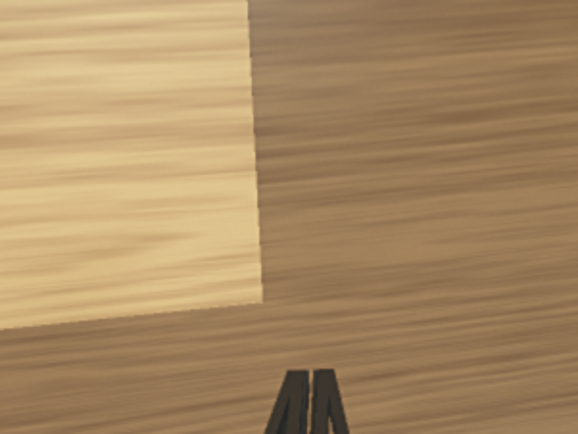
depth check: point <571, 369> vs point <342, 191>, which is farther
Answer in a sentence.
Point <571, 369> is more distant.
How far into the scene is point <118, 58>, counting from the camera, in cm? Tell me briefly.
Roughly 24.2 centimetres.
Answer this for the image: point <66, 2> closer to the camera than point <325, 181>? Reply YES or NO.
YES.
